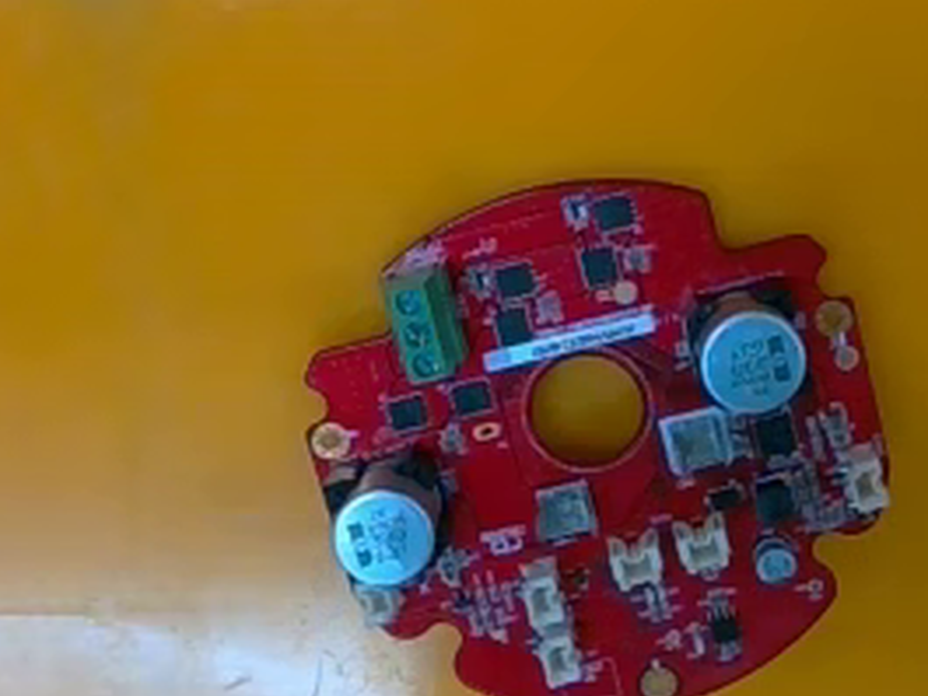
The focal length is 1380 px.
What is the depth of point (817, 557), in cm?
24.2
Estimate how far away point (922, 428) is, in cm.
23.5
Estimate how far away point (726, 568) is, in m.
0.228
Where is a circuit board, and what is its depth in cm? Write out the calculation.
Position in the image: (590, 435)
Edges: (333, 514), (870, 380)
Size in the image = √((870 − 333)² + (514 − 380)²) = 553 px
True size ≈ 8.8 cm
Depth = focal length × true size ÷ size in the image = 1380 × 8.8 ÷ 553 = 22.0 cm
